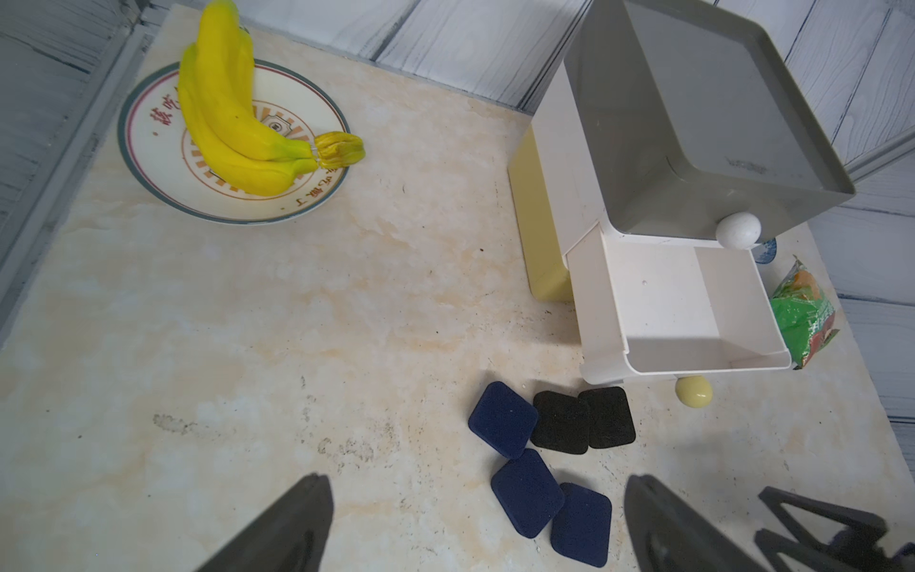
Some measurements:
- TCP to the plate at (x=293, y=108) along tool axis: 34.9 cm.
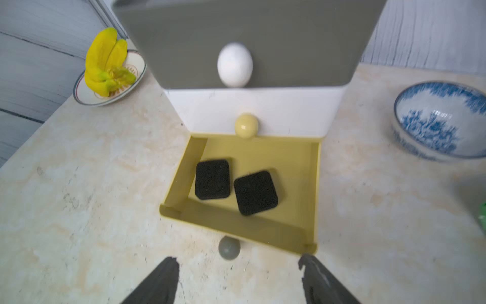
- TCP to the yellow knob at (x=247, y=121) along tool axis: 12.4 cm.
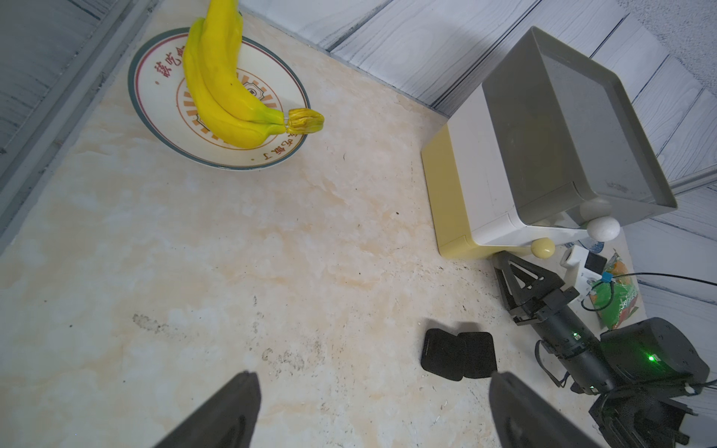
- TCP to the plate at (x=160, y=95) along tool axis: 26.9 cm.
